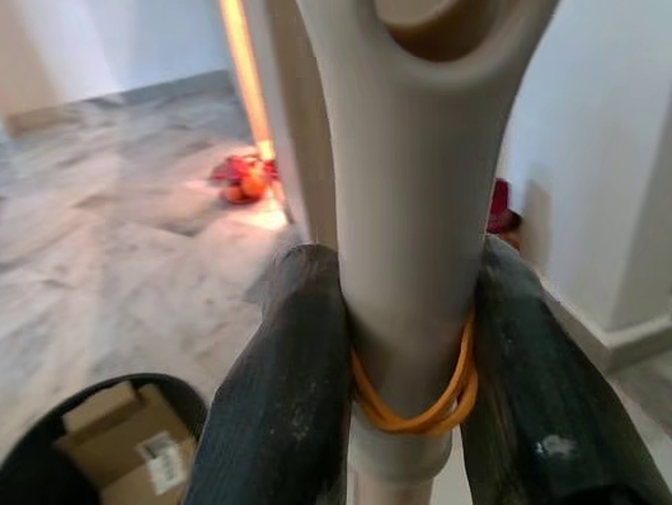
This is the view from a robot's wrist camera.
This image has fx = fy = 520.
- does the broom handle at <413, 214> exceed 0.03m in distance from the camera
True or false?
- true
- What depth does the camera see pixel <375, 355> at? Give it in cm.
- About 7.8cm.
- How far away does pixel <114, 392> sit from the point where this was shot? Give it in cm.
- 78.2cm or so.
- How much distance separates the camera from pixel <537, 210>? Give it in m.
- Approximately 1.034m.
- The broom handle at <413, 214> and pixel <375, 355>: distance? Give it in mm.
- About 25mm.
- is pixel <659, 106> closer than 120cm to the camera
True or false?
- true
